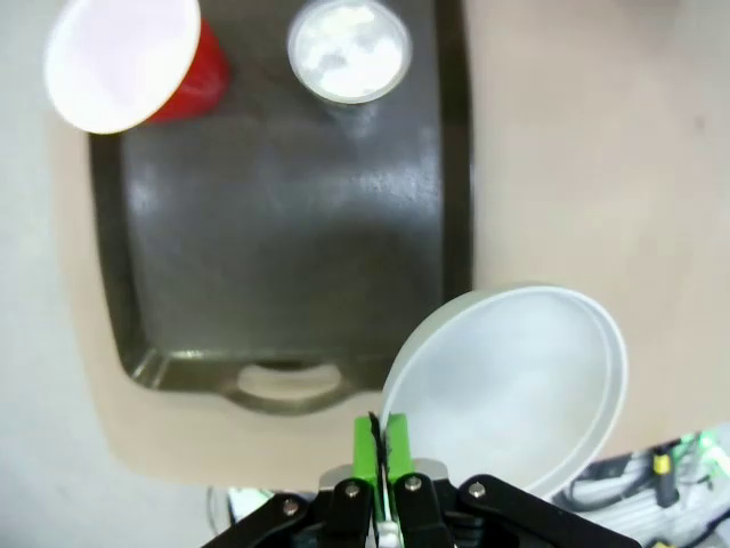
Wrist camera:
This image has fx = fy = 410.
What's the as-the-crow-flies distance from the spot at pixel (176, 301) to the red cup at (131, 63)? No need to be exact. 198 millimetres
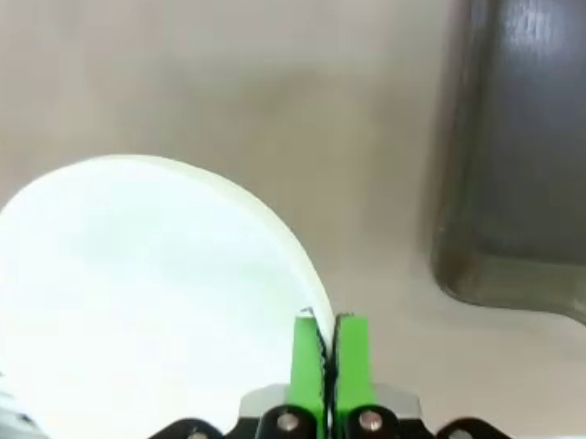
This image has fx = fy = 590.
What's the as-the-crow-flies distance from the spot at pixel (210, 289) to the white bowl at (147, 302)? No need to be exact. 22 millimetres
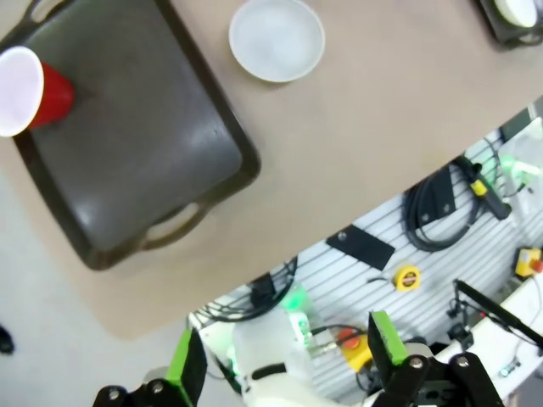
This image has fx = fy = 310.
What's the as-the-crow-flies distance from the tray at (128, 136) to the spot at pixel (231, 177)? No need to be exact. 145 millimetres
